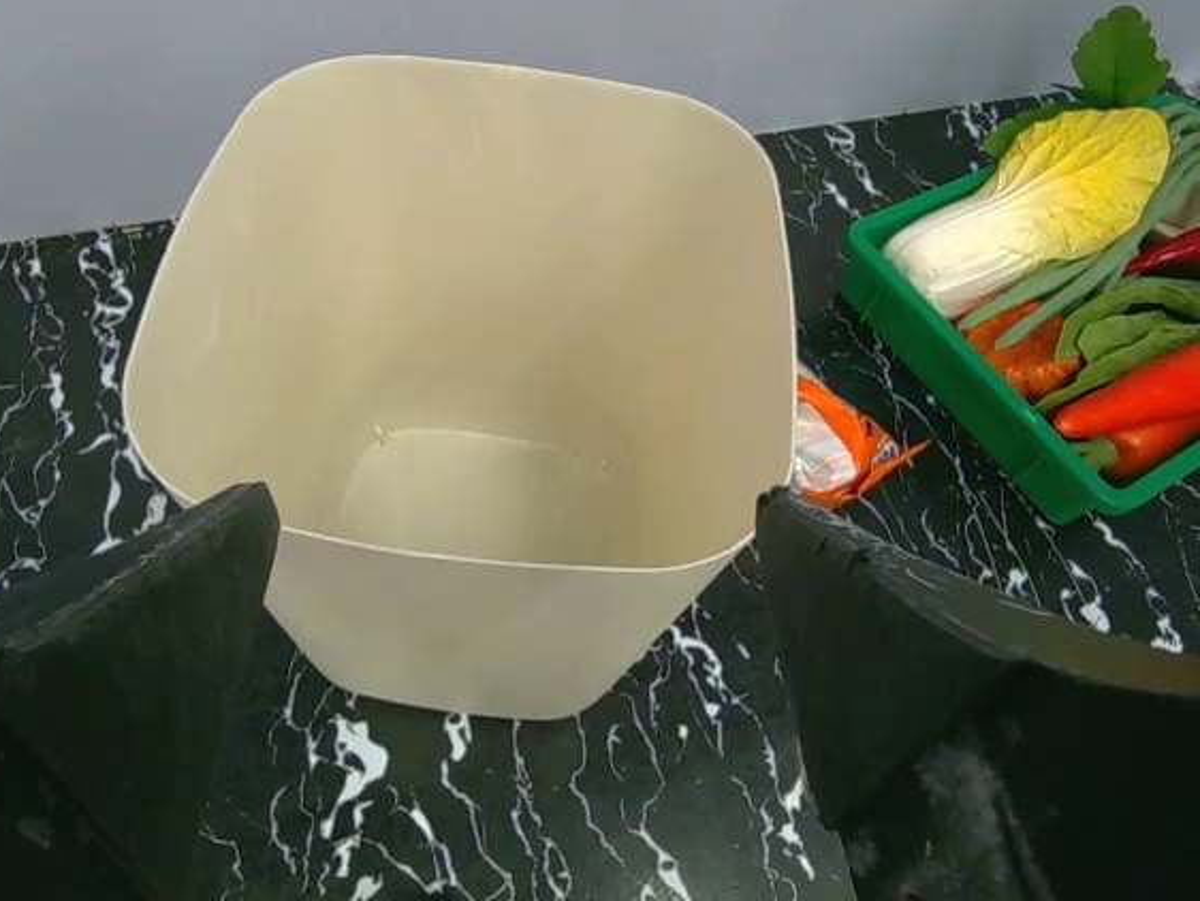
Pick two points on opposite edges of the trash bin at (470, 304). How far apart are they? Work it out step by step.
Physical size ≈ 20.0 cm
Edges: (138, 336), (790, 436)
Apparent size = √((790 − 138)² + (436 − 336)²) = 660 px
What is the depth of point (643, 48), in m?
0.62
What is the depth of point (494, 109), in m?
0.35
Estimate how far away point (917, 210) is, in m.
0.60
